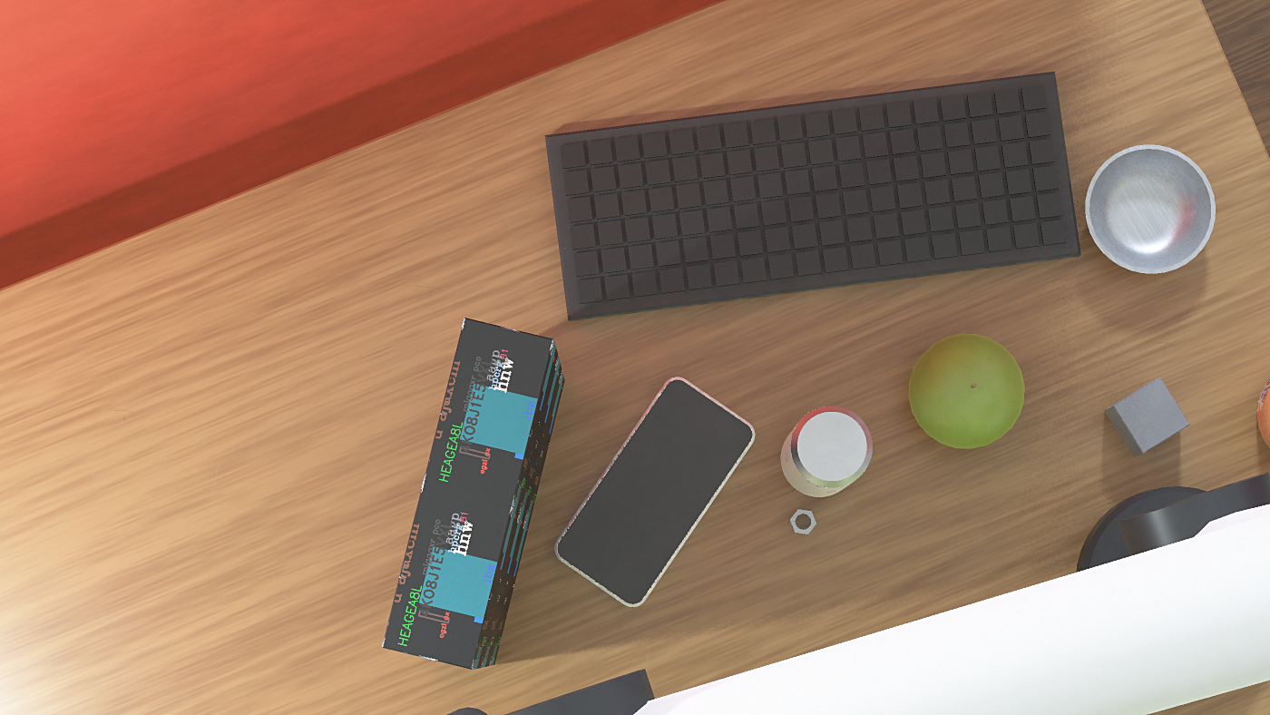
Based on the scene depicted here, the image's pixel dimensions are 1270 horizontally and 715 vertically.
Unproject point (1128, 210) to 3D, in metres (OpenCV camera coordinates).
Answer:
(0.343, -0.103, 1.998)

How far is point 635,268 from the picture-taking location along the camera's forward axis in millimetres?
1981

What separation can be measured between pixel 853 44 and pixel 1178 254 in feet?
0.883

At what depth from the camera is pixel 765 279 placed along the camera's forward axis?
1.980 m

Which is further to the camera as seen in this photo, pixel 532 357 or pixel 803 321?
pixel 803 321

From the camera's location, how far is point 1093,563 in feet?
6.375

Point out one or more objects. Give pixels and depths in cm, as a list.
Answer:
- phone [654, 492]: 197.4 cm
- can [826, 451]: 185.1 cm

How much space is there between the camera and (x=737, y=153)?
1988mm

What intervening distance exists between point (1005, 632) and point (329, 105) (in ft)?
2.975

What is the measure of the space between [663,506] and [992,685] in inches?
22.80

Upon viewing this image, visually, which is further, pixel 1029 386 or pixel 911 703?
pixel 1029 386

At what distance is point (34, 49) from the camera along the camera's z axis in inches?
66.93

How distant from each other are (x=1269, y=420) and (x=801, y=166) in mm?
363

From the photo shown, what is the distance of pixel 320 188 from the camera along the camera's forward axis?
2.003 meters

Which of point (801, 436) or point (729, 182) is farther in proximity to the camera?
point (729, 182)

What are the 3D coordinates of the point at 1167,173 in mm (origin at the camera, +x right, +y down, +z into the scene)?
(370, -128, 1993)

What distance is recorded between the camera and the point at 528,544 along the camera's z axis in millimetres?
1979

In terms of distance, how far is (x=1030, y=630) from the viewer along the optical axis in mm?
1417
